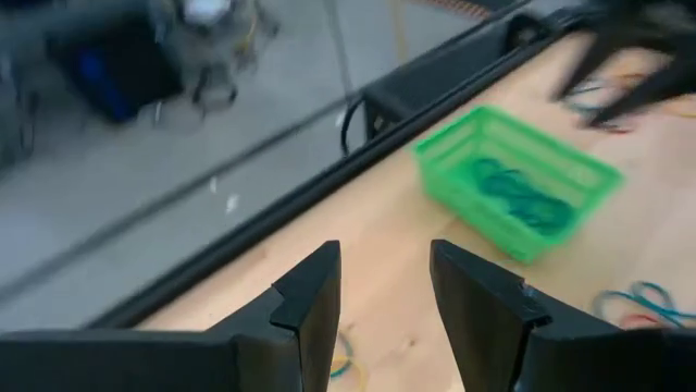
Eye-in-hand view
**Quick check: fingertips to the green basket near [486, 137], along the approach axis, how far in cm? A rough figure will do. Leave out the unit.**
30

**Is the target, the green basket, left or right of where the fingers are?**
right

